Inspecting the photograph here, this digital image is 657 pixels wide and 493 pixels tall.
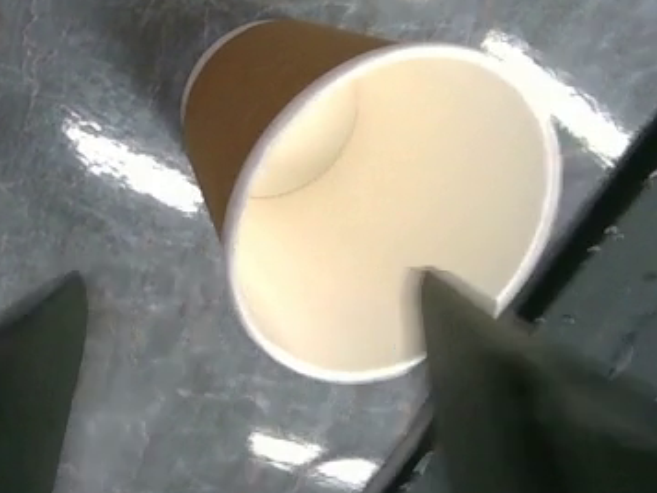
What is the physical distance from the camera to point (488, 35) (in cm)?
26.9

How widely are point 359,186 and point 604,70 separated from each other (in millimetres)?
127

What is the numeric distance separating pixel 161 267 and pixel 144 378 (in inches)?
1.94

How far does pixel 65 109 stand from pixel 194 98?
41 millimetres

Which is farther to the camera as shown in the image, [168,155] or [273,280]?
[168,155]

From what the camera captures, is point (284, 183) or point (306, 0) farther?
point (284, 183)

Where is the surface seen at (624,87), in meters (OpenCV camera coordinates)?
(0.123, -0.067, 0.310)

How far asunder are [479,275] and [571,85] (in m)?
0.133

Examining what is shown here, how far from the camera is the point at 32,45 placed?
0.663ft

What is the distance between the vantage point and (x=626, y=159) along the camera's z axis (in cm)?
33.1

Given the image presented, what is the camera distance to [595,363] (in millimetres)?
390

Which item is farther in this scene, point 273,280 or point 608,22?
point 608,22

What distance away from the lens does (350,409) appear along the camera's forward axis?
335 mm

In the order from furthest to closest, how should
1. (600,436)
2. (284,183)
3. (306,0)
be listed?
(284,183) > (306,0) > (600,436)

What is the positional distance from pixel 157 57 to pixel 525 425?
16.8 centimetres

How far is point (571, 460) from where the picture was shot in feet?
0.271

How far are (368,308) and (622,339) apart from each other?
0.234m

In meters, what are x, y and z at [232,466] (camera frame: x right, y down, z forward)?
(-0.043, 0.096, 0.321)

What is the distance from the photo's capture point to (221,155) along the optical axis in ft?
0.558

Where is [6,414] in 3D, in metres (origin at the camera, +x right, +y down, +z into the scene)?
(-0.046, 0.024, 0.101)

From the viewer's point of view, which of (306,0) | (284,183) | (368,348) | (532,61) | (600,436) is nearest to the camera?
(600,436)

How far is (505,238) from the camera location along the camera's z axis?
0.650ft

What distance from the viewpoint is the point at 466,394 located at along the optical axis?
12.1 centimetres
